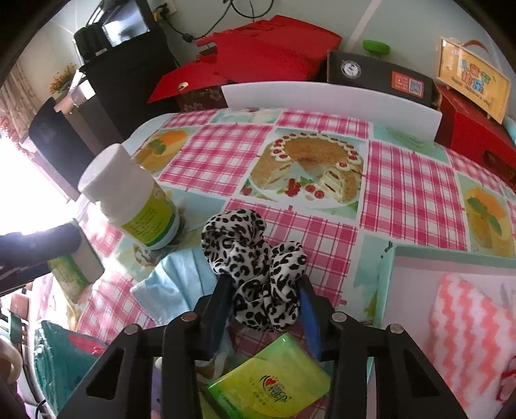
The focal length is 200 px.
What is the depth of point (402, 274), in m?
0.12
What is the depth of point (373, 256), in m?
0.14
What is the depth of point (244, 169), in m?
0.21
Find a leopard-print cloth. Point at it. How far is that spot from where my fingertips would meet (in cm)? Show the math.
Where the fingertips would meet: pixel (263, 282), depth ≈ 12.9 cm
Leopard-print cloth: pixel (264, 272), depth ≈ 12.0 cm
Ahead = object depth - fingertip depth = 12.0 - 12.9 = -0.9 cm
Right of the fingertips ≈ 0.1 cm
Down from the fingertips ≈ -0.8 cm
Total distance = sqrt(ahead^2 + right^2 + down^2) = sqrt((-0.9)^2 + 0.1^2 + (-0.8)^2) = 1.2 cm
